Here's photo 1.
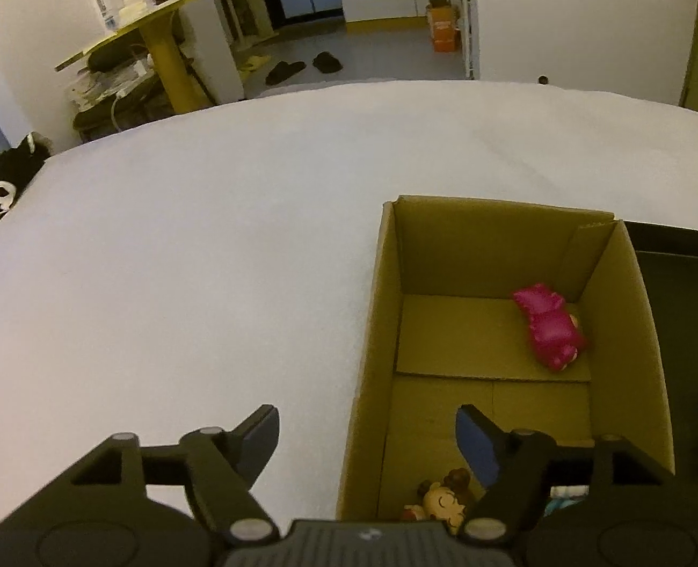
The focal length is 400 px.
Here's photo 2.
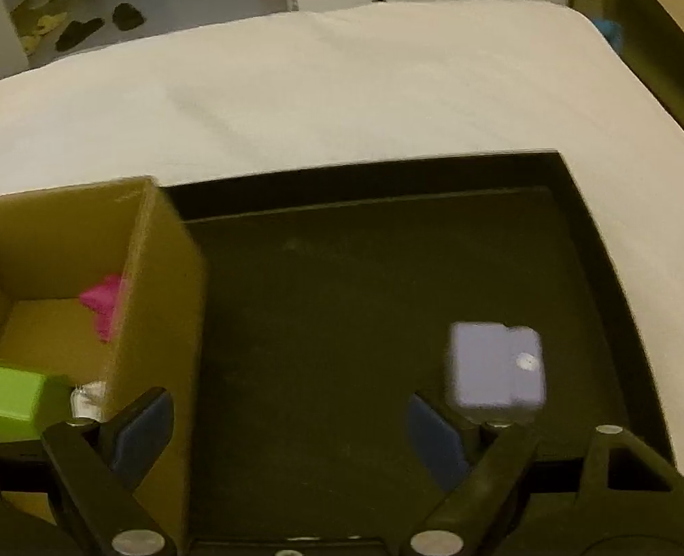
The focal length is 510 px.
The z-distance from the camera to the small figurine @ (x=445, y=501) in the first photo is 0.186 meters.
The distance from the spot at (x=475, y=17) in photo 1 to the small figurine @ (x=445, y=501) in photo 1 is 1.593 meters.
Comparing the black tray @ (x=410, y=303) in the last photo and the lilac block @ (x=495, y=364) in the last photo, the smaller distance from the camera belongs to the lilac block.
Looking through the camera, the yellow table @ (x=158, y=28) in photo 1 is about 0.769 meters away.
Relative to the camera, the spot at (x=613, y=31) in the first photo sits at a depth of 1.027 meters.
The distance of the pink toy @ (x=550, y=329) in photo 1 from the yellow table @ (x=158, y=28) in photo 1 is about 1.062 meters.
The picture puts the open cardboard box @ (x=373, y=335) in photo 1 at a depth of 0.194 meters.
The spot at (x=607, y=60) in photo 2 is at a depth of 0.465 meters.
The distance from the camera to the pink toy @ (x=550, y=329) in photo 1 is 0.232 meters.
